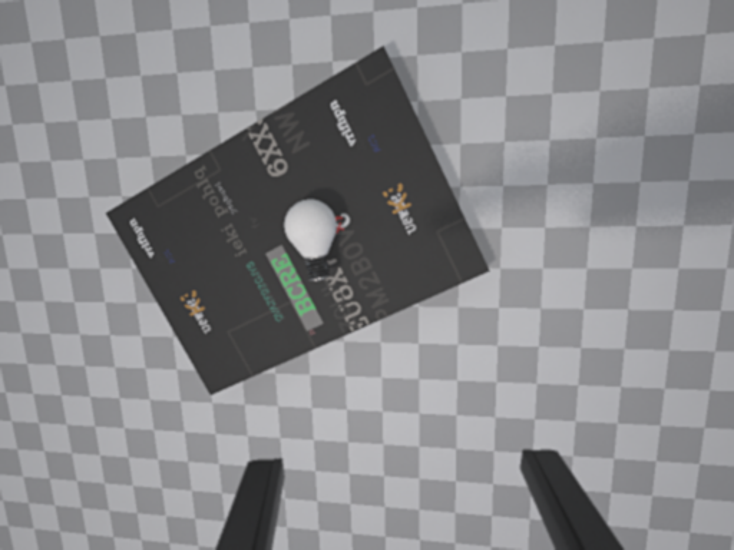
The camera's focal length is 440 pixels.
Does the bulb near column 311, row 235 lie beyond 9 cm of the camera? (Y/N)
Y.
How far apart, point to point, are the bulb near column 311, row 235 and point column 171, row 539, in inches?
Around 10.0 in.
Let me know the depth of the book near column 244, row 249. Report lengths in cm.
Around 24.1 cm.
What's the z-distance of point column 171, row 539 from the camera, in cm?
Around 30.8 cm.
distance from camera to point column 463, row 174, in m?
Around 0.229 m.
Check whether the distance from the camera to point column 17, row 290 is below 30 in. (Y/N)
Y.
